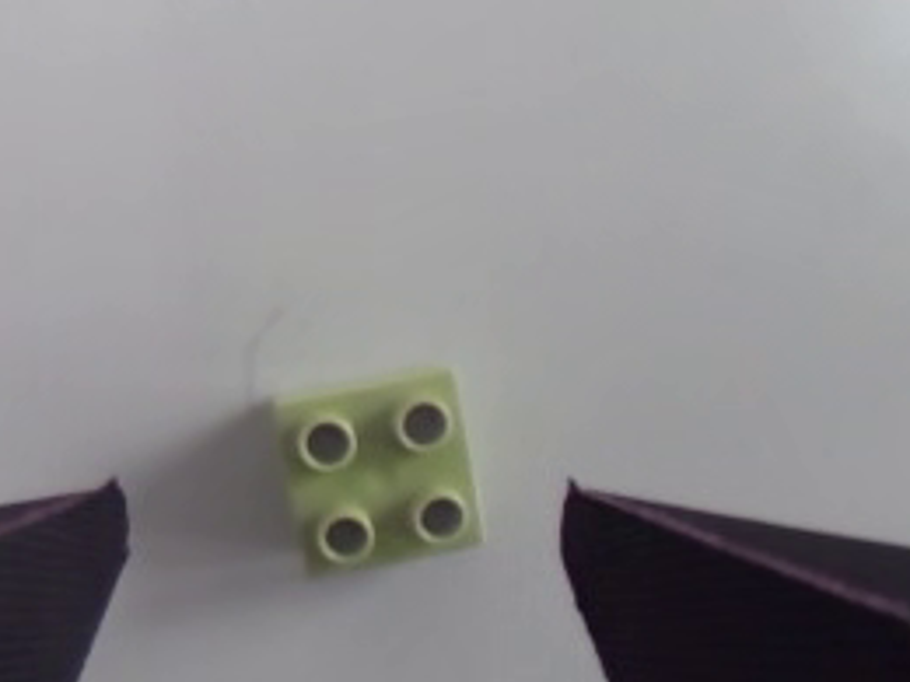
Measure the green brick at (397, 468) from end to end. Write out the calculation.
Real size ≈ 3.0 cm
Endpoints: (287, 489), (466, 456)
Size in the image = sqrt((466 - 287)^2 + (489 - 456)^2) = 182 px
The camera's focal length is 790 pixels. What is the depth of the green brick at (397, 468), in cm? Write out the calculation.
Distance from the camera = focal length * real size / size in the image = 790 * 3.0 / 182 = 13.0 cm
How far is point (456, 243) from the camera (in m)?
0.151
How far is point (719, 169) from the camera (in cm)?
15.4
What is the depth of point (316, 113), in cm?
15.1
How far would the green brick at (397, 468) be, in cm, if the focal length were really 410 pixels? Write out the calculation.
Distance from the camera = focal length * real size / size in the image = 410 * 3.0 / 182 = 6.8 cm
